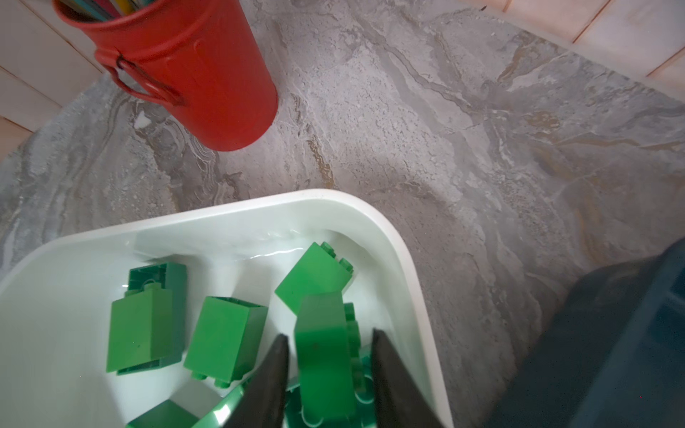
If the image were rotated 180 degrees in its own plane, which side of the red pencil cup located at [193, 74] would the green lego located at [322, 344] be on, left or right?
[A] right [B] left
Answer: [B]
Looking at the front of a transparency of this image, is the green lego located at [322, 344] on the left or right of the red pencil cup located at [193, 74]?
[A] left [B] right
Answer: [B]
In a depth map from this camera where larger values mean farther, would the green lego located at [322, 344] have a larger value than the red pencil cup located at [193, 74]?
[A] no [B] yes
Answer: [A]
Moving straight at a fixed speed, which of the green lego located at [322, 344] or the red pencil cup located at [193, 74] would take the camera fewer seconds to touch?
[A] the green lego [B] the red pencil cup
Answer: [A]
